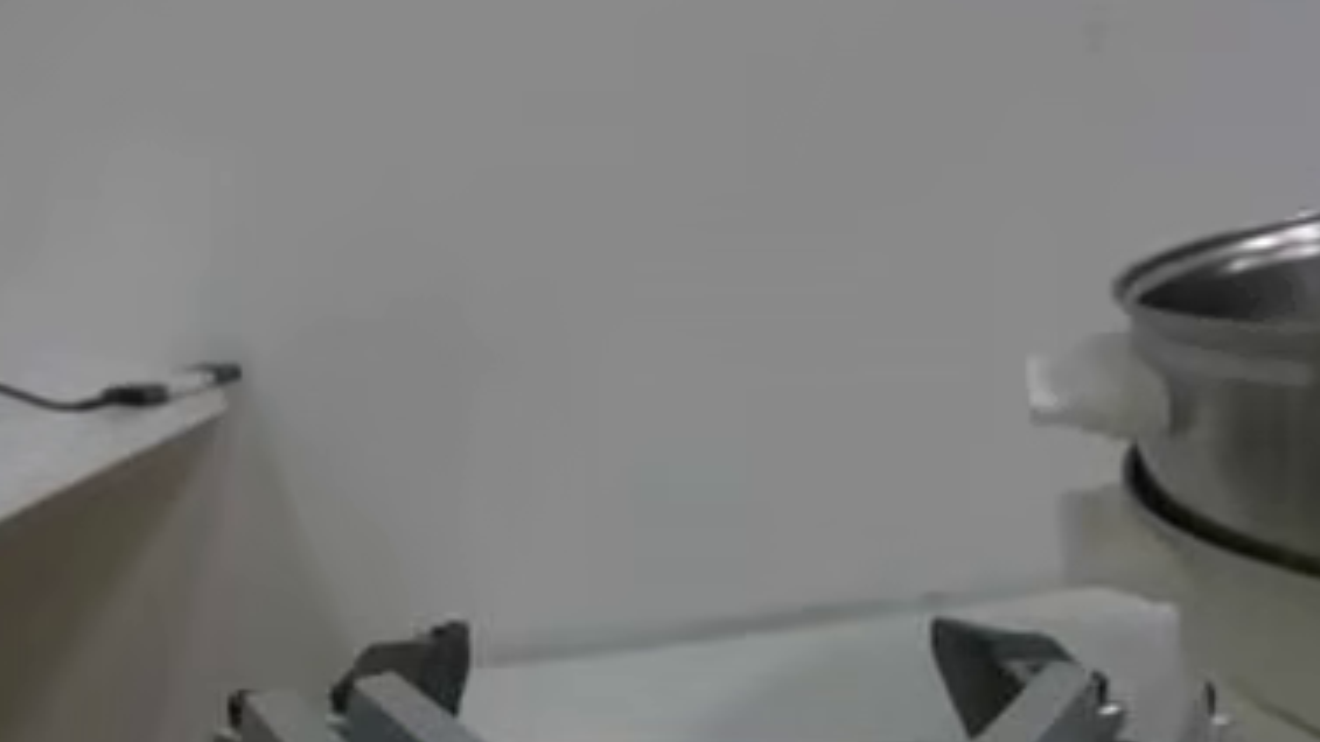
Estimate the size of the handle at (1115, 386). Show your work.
True span ≈ 4.7 cm
Endpoints: (1027, 386), (1164, 386)
Apparent span = 1164 − 1027 = 137 px
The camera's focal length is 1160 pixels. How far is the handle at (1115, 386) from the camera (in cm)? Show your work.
Distance = focal length × true span / apparent span = 1160 × 4.7 / 137 = 39.8 cm
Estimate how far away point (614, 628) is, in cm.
75.4
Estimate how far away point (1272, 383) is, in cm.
32.8
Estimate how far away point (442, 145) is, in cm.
70.6
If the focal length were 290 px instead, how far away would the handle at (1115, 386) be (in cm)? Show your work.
Distance = focal length × true span / apparent span = 290 × 4.7 / 137 = 9.9 cm
